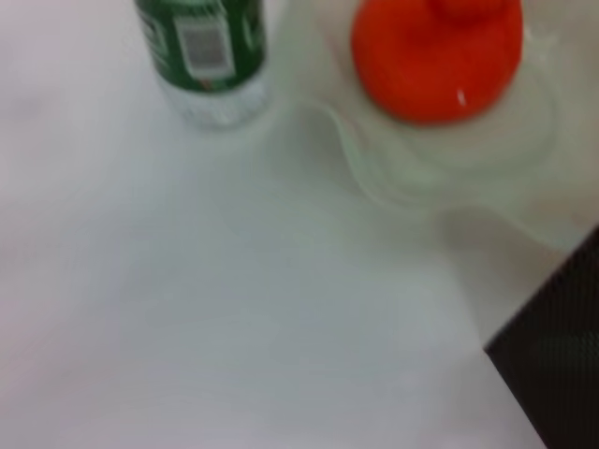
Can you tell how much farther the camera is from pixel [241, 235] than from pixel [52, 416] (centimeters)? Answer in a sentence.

The additional distance from the camera to pixel [241, 235], beyond pixel [52, 416], is 4.0 cm.

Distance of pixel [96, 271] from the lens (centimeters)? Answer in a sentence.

The camera is separated from pixel [96, 271] by 26.7 cm.

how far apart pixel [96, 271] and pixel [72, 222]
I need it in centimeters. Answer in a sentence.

The distance from pixel [96, 271] to pixel [72, 222] is 3.1 cm.

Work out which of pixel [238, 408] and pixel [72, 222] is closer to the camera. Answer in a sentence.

The nearer to the camera, of pixel [238, 408] and pixel [72, 222], is pixel [238, 408].

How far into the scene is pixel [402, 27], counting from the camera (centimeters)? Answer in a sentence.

Along the camera's viewing axis, pixel [402, 27] is 27.4 cm out.

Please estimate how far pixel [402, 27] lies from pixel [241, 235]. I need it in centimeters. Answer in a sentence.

distance from pixel [402, 27] to pixel [241, 235] is roughly 12.7 cm

